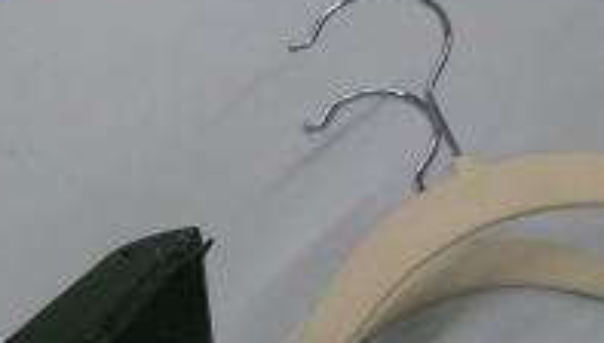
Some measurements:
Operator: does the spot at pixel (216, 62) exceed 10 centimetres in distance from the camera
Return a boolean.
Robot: true
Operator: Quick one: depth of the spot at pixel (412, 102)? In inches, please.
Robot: 10.7 inches
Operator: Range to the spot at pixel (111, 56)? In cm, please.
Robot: 30.4 centimetres
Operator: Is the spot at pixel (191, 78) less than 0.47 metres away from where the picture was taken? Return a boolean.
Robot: true
